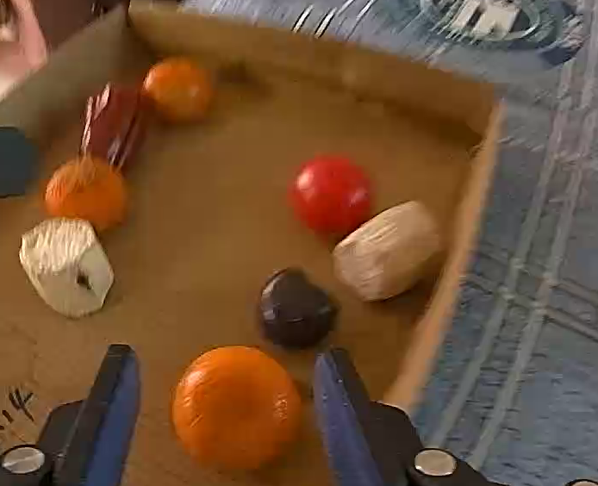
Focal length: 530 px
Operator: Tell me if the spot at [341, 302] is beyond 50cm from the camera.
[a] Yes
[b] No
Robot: b
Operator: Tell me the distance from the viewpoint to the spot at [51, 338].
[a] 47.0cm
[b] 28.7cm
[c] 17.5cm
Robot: c
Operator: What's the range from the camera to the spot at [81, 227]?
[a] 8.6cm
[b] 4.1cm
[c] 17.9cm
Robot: c
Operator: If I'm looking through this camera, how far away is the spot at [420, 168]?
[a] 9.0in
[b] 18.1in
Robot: a
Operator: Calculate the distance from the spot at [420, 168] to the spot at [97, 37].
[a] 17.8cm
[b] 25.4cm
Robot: a
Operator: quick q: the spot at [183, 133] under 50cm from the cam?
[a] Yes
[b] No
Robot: a
